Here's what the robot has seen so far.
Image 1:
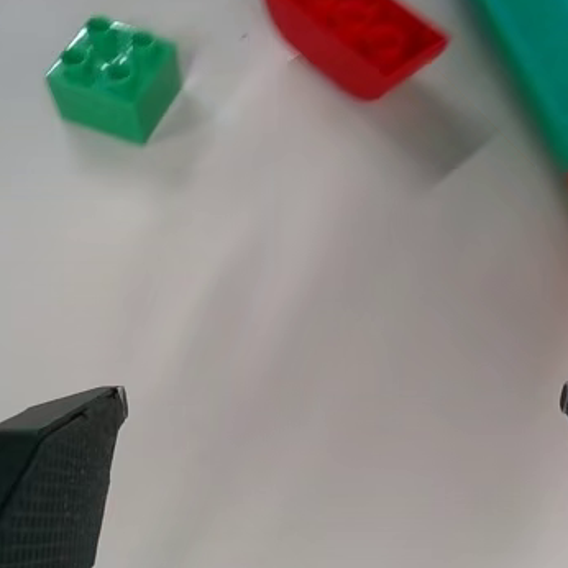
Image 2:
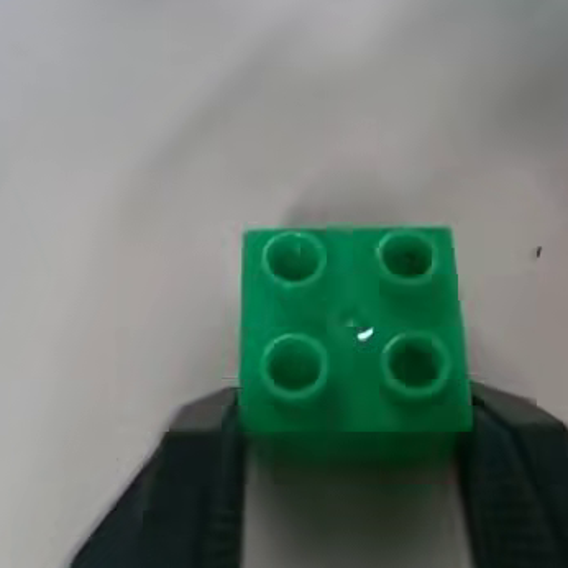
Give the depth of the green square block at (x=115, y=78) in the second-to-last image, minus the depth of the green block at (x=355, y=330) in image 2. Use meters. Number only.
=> 0.13
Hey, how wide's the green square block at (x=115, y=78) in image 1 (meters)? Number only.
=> 0.04
